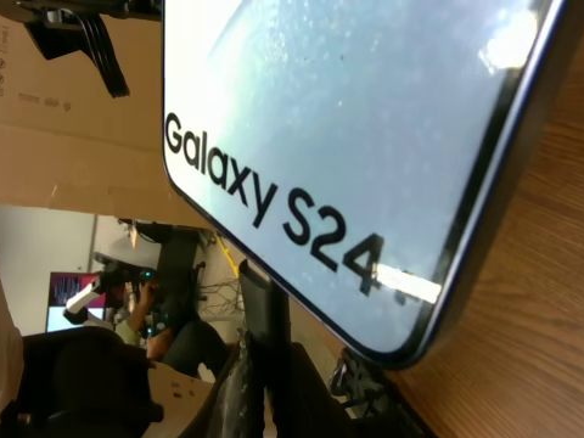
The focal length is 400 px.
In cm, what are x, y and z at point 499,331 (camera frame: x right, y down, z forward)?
(21.3, 11.6, 41.1)

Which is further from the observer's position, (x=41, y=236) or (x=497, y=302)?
(x=41, y=236)

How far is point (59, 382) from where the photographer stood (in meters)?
0.25

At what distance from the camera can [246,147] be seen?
0.222ft

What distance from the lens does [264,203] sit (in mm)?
67

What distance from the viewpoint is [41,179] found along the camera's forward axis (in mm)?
683

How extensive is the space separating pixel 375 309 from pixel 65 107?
765 millimetres

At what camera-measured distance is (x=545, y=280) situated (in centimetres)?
37.8

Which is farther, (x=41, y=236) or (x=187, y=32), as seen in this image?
(x=41, y=236)

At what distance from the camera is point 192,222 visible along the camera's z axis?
0.89 m

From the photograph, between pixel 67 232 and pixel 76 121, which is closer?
pixel 76 121

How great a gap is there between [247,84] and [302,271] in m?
0.03

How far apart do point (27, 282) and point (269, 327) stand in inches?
159.55

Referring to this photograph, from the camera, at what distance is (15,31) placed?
0.59m

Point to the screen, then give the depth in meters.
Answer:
[358,145], 0.050 meters

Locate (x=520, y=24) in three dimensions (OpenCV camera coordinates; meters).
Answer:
(0.020, -0.017, 0.035)

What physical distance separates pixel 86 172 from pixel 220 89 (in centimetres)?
75.7

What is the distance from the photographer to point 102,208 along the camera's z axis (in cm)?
76.6
